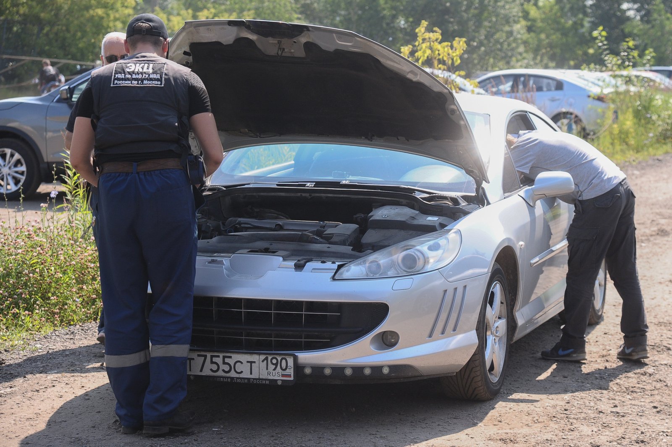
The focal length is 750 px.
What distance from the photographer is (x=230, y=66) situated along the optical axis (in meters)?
4.50

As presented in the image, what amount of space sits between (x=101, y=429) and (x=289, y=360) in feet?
3.12

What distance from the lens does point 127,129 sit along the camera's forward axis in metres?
3.27

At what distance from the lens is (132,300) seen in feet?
11.1

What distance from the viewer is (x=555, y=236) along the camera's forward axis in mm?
4961

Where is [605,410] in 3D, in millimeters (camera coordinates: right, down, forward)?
(1404, 974, 3914)

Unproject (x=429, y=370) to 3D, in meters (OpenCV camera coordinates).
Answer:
(0.44, 0.69, 3.54)

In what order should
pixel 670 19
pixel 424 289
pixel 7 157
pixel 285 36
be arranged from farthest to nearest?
pixel 670 19 → pixel 7 157 → pixel 285 36 → pixel 424 289

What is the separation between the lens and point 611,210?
4.71 metres

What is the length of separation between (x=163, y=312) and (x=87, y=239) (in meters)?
2.96

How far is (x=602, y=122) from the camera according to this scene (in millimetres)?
15023

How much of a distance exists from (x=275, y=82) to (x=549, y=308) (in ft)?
7.53

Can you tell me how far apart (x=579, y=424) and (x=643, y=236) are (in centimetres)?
612

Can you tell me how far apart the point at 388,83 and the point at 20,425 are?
8.69 ft

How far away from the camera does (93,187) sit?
4441 mm

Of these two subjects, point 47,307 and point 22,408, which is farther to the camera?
point 47,307

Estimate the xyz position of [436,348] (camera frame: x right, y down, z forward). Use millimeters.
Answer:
(470, 586, 3508)

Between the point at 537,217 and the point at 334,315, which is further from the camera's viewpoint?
the point at 537,217

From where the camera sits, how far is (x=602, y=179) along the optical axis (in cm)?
474

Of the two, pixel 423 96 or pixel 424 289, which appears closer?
pixel 424 289

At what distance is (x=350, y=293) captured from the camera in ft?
11.1

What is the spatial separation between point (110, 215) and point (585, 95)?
13.6 m

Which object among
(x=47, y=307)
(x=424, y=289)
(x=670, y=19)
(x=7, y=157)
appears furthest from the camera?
(x=670, y=19)
